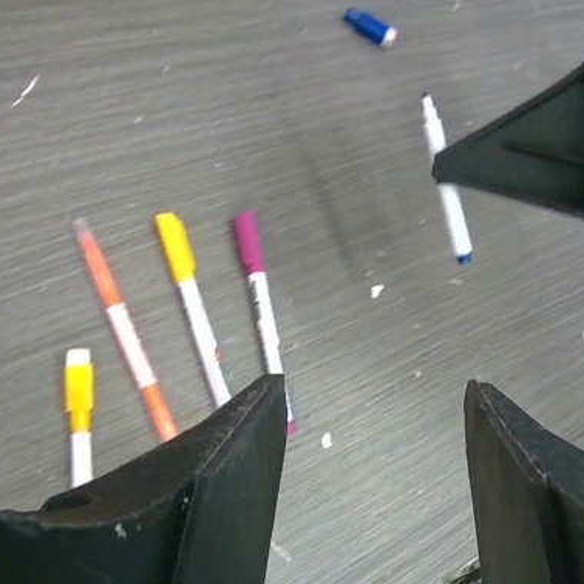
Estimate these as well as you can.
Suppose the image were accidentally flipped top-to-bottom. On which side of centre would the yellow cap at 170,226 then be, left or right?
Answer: left
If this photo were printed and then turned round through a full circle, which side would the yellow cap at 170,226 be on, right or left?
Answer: left
